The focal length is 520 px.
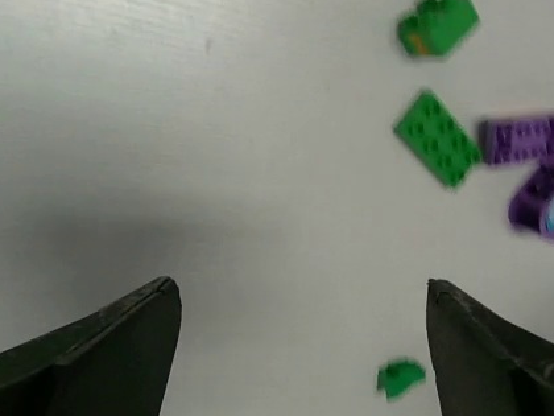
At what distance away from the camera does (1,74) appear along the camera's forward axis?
9.47 inches

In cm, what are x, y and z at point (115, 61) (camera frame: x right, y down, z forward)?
(-7.6, -6.9, 25.6)

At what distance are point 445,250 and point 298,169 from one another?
135mm

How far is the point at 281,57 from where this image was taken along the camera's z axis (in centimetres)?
28.5

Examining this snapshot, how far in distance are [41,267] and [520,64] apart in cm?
32.3

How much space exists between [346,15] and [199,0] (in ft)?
0.270

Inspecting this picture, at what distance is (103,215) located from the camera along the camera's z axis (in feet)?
0.894

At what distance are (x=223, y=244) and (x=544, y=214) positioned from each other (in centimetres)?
22.3

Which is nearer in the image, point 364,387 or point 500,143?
point 500,143

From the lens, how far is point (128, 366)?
4.38 inches

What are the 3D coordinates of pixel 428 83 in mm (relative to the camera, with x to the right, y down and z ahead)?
(95, -78, 323)

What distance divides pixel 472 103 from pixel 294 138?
0.131 metres

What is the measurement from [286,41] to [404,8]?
78 mm

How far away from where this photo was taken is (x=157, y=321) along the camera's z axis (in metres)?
0.130

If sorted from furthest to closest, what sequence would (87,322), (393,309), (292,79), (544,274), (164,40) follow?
(544,274) → (393,309) → (292,79) → (164,40) → (87,322)

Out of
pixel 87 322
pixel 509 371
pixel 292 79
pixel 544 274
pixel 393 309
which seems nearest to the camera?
pixel 509 371

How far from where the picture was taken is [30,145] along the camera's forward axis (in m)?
0.252

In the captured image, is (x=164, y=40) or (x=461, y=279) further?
(x=461, y=279)

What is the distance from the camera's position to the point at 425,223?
1.156 ft

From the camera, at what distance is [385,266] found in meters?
0.349

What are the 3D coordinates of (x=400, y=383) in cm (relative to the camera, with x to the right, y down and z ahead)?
(8.9, 12.6, 36.2)

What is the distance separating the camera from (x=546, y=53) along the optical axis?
13.90 inches

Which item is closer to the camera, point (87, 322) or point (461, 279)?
point (87, 322)
